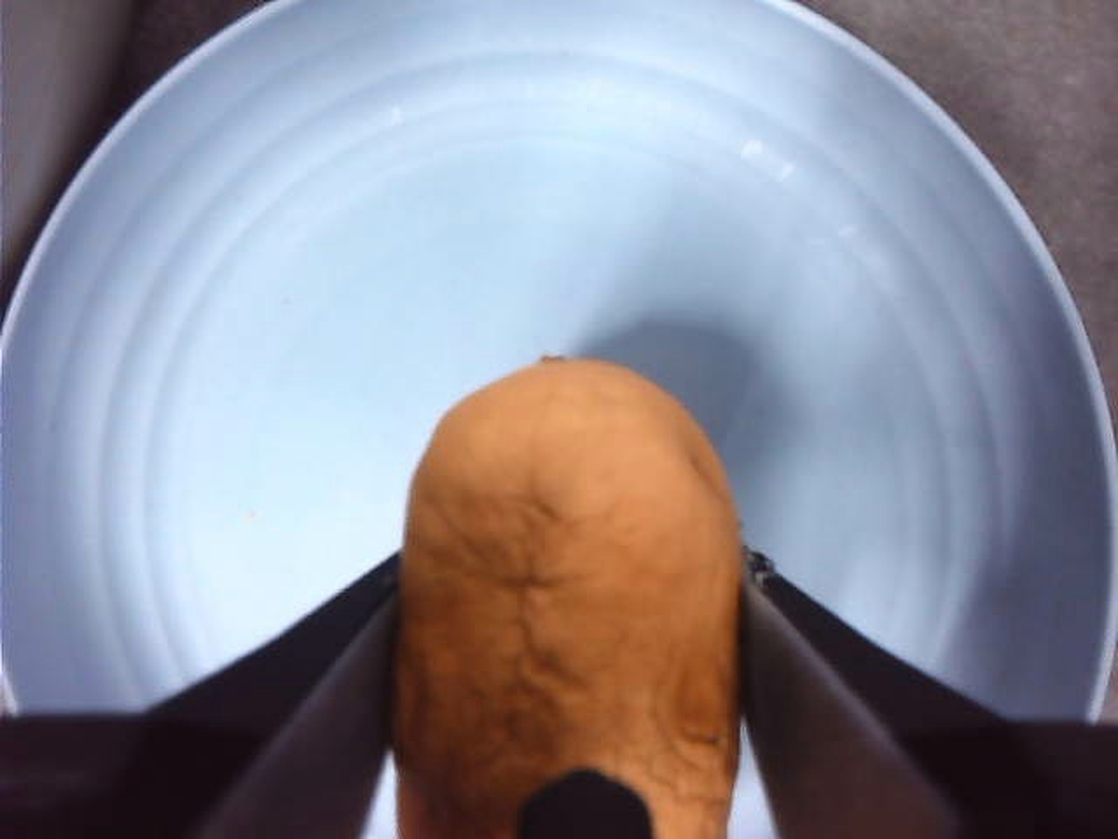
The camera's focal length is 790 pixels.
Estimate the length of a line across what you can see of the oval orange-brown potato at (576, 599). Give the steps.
Physical span ≈ 4.5 cm
Opposite edges: (402, 599), (738, 599)
Apparent span = 738 − 402 = 336 px
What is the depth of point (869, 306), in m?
0.141
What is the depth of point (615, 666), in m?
0.091
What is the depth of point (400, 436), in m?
0.160
